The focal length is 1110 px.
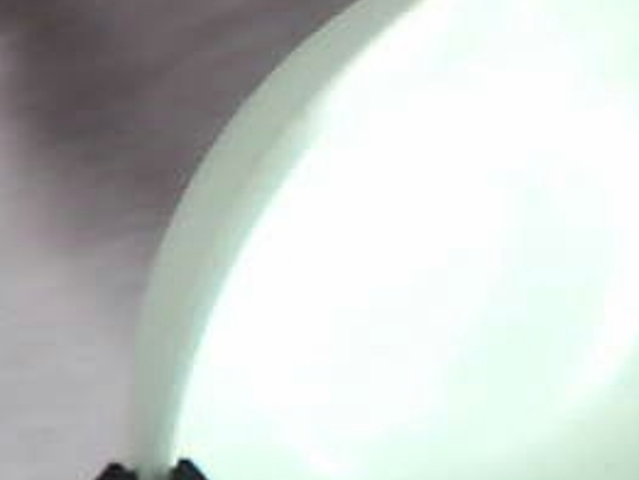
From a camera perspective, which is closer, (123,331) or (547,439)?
(547,439)

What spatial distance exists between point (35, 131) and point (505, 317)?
0.101 meters

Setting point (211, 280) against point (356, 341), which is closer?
point (211, 280)

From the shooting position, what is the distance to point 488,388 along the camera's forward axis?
0.204 metres

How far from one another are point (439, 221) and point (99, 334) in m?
0.085

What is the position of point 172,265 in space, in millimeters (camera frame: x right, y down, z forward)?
(-17, 3, 131)

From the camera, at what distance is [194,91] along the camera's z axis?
0.787ft

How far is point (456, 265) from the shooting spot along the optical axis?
7.70 inches

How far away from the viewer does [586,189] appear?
0.198 meters

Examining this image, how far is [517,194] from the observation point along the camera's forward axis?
0.194 metres

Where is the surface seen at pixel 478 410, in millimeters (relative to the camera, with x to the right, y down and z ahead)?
(28, 30, 204)

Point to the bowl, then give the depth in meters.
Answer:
[527, 351], 0.205 meters

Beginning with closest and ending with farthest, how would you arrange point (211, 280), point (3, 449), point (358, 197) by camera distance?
point (211, 280) → point (358, 197) → point (3, 449)

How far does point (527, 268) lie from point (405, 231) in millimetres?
25

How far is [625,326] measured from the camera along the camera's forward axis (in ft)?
0.676

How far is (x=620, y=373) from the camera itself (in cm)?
20.6

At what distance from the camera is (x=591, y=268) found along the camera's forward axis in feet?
0.669

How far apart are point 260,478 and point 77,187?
0.084m
